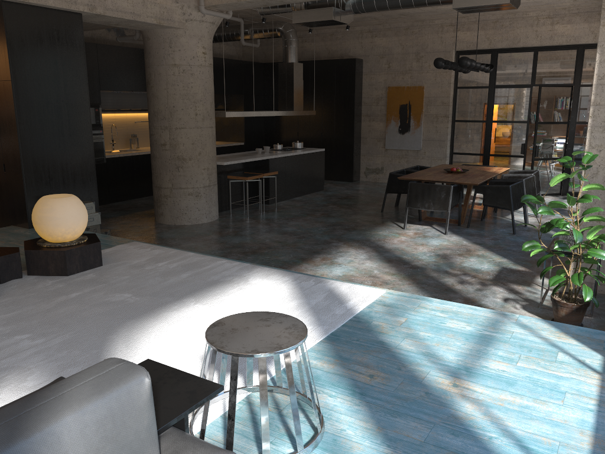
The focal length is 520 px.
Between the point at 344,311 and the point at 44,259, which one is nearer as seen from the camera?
the point at 344,311

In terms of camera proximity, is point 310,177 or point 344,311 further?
point 310,177

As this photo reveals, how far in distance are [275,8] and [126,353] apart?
6.47 metres

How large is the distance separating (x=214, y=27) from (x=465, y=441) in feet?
24.7

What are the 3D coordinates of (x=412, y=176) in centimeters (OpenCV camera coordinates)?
(182, -84, 869)

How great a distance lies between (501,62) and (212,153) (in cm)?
697

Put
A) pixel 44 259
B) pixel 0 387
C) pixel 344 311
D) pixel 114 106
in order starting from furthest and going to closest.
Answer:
pixel 114 106
pixel 44 259
pixel 344 311
pixel 0 387

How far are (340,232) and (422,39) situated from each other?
640cm

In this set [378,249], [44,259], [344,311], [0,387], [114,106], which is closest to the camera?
[0,387]

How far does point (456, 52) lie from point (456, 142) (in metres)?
2.03

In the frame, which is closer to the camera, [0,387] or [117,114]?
[0,387]

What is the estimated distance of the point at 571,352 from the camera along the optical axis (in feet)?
10.4

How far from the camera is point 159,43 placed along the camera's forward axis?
795 cm

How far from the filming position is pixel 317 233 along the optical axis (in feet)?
26.2

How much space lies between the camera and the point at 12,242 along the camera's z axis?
5666 mm

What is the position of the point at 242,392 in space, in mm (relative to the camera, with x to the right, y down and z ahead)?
(-307, 849, 2684)

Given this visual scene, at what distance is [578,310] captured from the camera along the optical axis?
14.7 feet

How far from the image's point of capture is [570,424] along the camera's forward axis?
2.44 metres

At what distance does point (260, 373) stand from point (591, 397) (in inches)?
69.0

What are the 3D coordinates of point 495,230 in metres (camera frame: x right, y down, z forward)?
(3.03, 0.05, 8.21)

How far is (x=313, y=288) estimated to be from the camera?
422 centimetres

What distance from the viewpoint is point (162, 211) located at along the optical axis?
859 cm

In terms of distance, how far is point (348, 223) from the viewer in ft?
28.4
